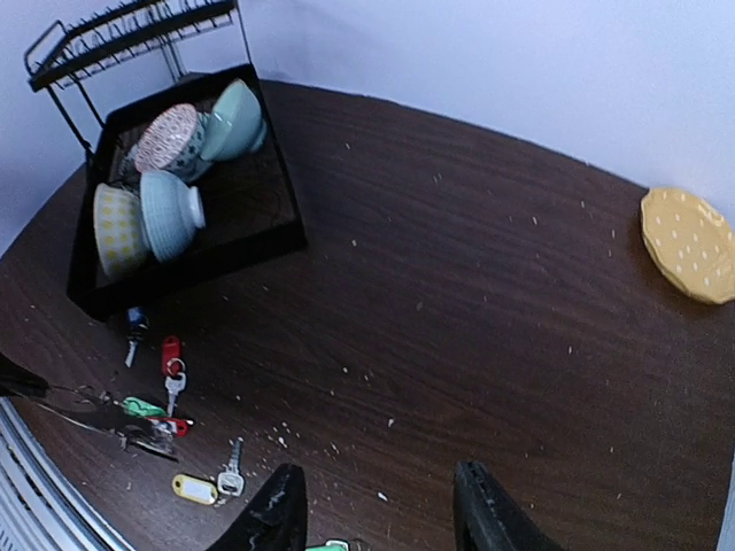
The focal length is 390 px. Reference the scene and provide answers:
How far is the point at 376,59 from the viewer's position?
22.03 inches

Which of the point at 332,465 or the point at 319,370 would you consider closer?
the point at 332,465

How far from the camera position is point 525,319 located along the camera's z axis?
38.3 centimetres

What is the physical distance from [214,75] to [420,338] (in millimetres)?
559

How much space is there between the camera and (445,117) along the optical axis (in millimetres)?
578

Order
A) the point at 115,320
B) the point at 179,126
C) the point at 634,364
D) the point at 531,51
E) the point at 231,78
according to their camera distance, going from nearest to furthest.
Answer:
the point at 634,364 → the point at 115,320 → the point at 531,51 → the point at 179,126 → the point at 231,78

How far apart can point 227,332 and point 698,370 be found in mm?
534

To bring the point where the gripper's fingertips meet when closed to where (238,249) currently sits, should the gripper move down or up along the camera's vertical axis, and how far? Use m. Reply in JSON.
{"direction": "up", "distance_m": 0.078}

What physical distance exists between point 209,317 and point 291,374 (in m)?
0.118

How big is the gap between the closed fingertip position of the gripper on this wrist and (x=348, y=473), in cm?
25.1

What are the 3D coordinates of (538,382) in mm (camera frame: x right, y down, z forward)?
(160, 107, 346)

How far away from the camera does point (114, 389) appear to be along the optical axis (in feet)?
1.161

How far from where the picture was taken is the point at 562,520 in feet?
0.891

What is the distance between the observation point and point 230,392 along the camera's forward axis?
35.5 cm

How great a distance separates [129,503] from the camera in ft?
0.942

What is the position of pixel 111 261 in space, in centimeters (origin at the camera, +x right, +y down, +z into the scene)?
(-27.8, -1.2, 35.3)

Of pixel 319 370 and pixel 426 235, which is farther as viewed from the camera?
pixel 426 235

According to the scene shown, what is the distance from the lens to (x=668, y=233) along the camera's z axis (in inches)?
16.60

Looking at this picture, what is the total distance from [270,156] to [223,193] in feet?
0.281

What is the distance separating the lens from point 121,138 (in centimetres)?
57.2

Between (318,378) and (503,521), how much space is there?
12.32 inches

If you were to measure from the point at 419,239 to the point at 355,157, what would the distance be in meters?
0.167

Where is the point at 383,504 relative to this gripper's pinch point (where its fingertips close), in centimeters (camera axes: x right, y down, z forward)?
(0.7, 14.4, 20.2)

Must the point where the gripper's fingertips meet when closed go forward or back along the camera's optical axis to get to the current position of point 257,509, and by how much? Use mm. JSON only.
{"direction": "back", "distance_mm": 23}

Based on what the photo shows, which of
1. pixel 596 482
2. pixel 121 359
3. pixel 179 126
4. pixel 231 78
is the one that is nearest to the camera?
pixel 596 482

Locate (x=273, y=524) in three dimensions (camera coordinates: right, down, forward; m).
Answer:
(-0.021, 0.053, 0.069)

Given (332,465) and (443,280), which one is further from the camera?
(443,280)
